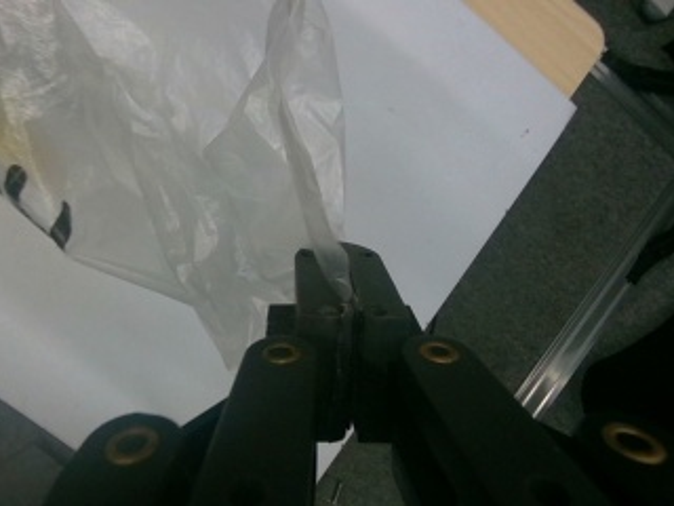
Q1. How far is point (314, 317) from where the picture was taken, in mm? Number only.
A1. 82

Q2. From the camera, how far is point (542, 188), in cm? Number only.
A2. 123.2

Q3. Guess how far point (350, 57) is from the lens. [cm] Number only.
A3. 39.9

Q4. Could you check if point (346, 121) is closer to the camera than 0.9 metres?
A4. Yes

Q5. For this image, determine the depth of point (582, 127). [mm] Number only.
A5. 1257

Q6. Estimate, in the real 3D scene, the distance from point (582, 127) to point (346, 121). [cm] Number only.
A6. 108.9

